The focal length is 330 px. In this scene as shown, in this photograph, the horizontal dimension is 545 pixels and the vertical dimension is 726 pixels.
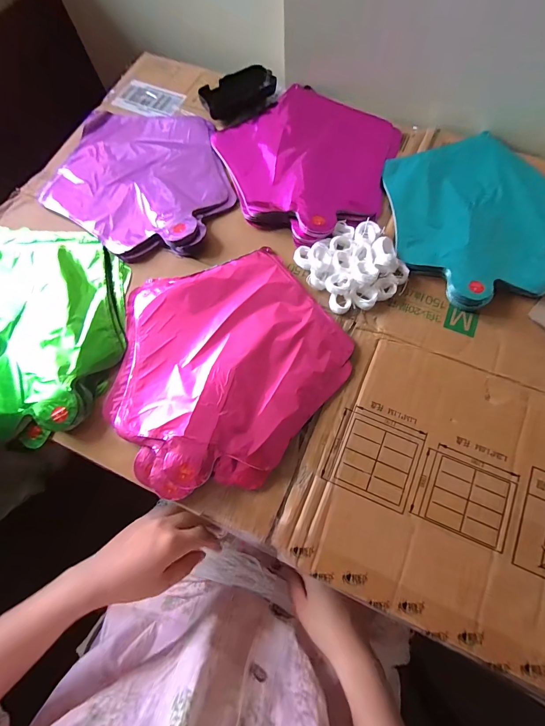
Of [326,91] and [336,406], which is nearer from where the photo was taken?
[336,406]

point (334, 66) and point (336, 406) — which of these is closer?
point (336, 406)

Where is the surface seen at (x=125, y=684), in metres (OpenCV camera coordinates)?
(-0.128, 0.280, 0.289)

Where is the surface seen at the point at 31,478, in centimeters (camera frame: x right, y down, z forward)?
(-77.7, 37.1, 106.8)

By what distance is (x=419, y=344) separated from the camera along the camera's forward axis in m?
0.358

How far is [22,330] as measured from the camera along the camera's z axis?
0.379 m

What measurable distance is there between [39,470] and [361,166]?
4.101 feet

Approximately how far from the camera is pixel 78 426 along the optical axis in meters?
0.346

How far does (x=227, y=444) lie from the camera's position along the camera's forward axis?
321mm

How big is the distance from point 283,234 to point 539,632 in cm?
46.5

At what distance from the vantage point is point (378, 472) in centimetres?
32.4

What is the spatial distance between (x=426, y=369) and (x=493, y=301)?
115mm

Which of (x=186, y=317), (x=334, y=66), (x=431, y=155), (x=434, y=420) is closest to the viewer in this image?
(x=434, y=420)

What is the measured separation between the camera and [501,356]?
13.87 inches

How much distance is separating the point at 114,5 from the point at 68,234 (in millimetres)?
623

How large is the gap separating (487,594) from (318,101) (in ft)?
2.100

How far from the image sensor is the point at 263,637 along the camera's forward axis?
367mm

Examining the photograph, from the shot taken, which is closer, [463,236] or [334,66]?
[463,236]

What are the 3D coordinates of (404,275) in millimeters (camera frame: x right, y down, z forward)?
(150, -99, 377)

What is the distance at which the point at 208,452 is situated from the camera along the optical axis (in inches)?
12.47

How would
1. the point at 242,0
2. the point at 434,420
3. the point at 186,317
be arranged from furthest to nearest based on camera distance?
the point at 242,0
the point at 186,317
the point at 434,420

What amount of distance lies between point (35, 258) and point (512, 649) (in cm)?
63.9

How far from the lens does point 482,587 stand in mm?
294
